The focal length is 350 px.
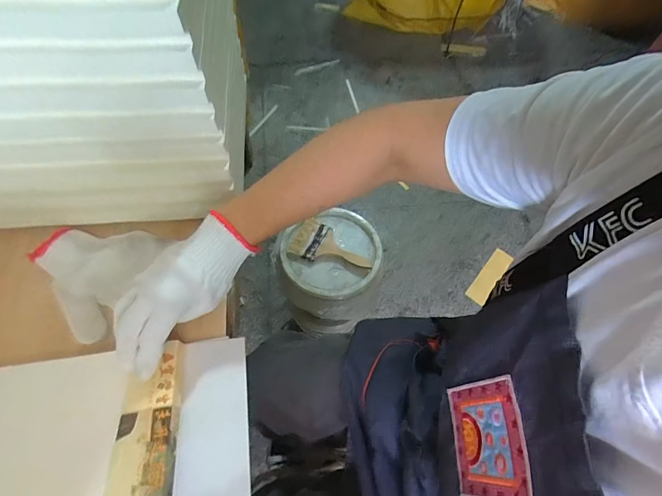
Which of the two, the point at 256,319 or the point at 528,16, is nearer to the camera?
the point at 256,319

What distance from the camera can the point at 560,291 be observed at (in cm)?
23.2

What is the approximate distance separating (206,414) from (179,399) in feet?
0.10

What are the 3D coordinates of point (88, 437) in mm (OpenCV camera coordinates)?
(-230, 180, 335)

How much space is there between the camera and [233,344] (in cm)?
38.5

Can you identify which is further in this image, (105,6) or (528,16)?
(528,16)

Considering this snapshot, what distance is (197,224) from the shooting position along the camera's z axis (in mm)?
458

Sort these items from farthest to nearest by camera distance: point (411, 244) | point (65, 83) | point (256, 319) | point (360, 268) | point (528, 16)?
point (528, 16)
point (411, 244)
point (256, 319)
point (360, 268)
point (65, 83)

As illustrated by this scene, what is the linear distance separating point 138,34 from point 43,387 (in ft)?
1.11

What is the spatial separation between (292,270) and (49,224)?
1.561 ft

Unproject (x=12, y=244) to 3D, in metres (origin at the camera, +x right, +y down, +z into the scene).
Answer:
(-0.381, -0.004, 0.423)

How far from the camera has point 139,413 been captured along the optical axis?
330 millimetres

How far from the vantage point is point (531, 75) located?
6.472ft

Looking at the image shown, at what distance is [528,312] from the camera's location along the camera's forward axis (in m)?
0.25

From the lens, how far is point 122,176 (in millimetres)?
386

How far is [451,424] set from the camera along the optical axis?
31.1cm

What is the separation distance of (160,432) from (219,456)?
0.06 meters

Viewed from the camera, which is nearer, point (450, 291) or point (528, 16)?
point (450, 291)

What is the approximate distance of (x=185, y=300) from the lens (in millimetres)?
330

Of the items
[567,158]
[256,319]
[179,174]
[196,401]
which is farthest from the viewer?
[256,319]

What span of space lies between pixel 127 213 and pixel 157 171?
0.08 m

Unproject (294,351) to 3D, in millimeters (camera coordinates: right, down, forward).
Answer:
(-55, 157, 534)

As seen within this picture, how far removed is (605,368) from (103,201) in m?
0.48
